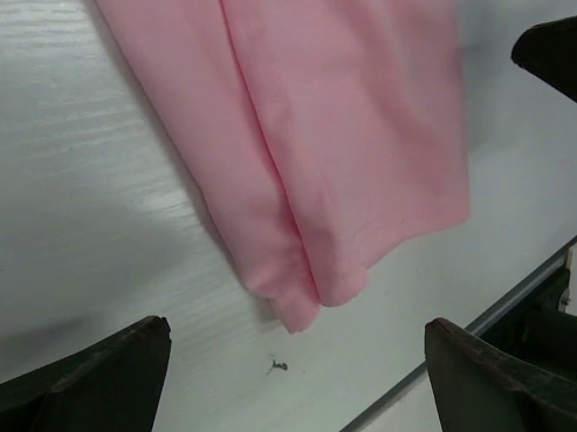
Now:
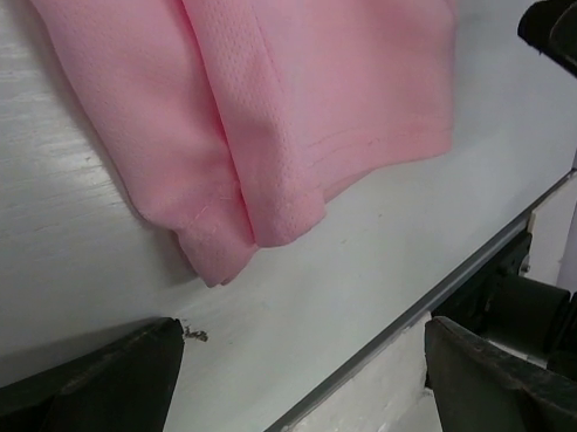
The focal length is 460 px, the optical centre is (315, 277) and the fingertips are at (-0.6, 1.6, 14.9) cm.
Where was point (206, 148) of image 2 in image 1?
[288, 244]
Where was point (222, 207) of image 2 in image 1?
[299, 281]
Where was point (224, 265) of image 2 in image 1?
[300, 319]
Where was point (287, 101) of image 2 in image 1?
[338, 210]
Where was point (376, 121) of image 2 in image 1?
[405, 205]
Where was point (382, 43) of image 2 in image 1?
[406, 150]
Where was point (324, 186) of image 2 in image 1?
[367, 260]
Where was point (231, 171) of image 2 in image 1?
[304, 256]
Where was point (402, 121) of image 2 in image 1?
[426, 202]
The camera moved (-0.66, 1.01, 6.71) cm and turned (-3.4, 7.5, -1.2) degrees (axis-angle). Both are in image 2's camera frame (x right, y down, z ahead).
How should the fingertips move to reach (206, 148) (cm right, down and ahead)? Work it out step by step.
Same point in image 1: (288, 244)
Lens distortion: small
Without the rotation = (288, 244) rotated by (3.4, -7.5, 1.2) degrees = (227, 214)
Disparity in y = 214 - 148 = 66 px
Pixels from centre = 214 - 277 = -63 px
Depth = (focal length * move down - pixels from centre * move ahead) / disparity = (460 * 1.01 - (-63) * 6.71) / 66 = (464.6 - (-422.73)) / 66 = 887.33 / 66 = 13.4 cm
Right of the camera = (x - centre x) * depth / focal length = (206 - 315) * 13.4 / 460 = -3.2 cm
Down from the camera = (y - centre y) * depth / focal length = (148 - 277) * 13.4 / 460 = -3.8 cm
From the fingertips = (right, down, depth) - fingertips = (-3.2, -3.8, 13.4) - (-0.6, 1.6, 14.9) = (-2.6, -5.4, -1.5) cm
Would the fingertips close on that exact spot? no
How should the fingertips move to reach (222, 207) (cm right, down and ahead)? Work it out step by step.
Same point in image 1: (299, 281)
Lens distortion: small
Without the rotation = (299, 281) rotated by (3.4, -7.5, 1.2) degrees = (238, 253)
Disparity in y = 253 - 207 = 46 px
Pixels from centre = 253 - 277 = -24 px
Depth = (focal length * move down - pixels from centre * move ahead) / disparity = (460 * 1.01 - (-24) * 6.71) / 46 = (464.6 - (-161.04)) / 46 = 625.64 / 46 = 13.6 cm
Right of the camera = (x - centre x) * depth / focal length = (222 - 315) * 13.6 / 460 = -2.7 cm
Down from the camera = (y - centre y) * depth / focal length = (207 - 277) * 13.6 / 460 = -2.1 cm
From the fingertips = (right, down, depth) - fingertips = (-2.7, -2.1, 13.6) - (-0.6, 1.6, 14.9) = (-2.1, -3.7, -1.3) cm
Would the fingertips close on that exact spot? no
